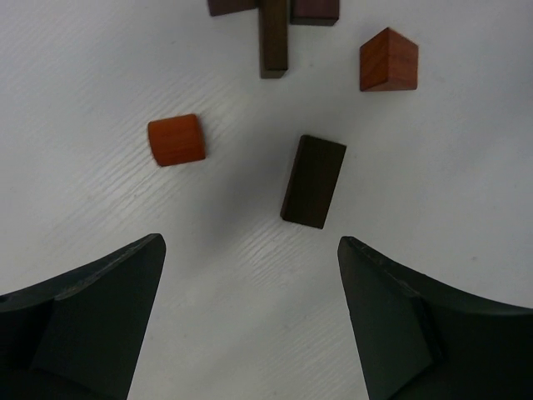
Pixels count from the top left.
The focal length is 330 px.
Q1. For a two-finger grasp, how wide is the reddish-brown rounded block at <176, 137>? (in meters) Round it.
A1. Maybe 0.03m.

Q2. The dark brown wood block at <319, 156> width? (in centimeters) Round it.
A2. I'd put it at 3cm.

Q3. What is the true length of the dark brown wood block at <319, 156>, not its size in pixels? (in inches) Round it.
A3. Around 2in long.

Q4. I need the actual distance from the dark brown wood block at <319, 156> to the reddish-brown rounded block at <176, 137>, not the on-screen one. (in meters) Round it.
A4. Close to 0.09m.

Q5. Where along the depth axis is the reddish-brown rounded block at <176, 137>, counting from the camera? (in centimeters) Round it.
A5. 19cm.

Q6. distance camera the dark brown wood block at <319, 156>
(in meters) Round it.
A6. The dark brown wood block at <319, 156> sits about 0.21m away.

